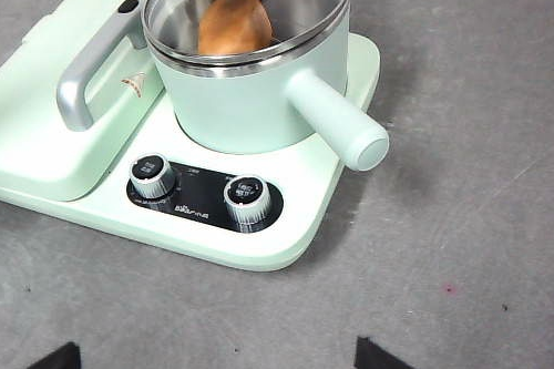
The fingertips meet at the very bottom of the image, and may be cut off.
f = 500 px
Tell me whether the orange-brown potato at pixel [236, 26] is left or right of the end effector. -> Right.
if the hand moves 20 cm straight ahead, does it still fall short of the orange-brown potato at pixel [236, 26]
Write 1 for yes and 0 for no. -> 1
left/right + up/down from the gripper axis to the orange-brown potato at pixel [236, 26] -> Right by 1.4 cm, then up by 8.4 cm.
